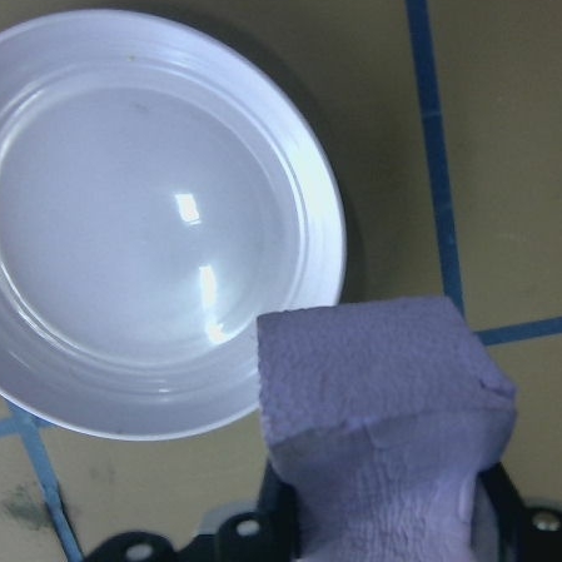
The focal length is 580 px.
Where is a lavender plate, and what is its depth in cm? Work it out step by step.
Position in the image: (115, 210)
Edge pixels: (137, 14), (137, 441)
Size in pixels = 441 - 14 = 427 px
Actual size ≈ 19.8 cm
Distance from the camera = focal length × actual size / size in pixels = 580 × 19.8 / 427 = 26.9 cm
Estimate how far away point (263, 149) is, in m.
0.271
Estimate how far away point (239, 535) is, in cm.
11.0
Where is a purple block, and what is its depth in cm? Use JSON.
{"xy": [381, 426], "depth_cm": 12.6}
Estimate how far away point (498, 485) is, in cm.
12.6
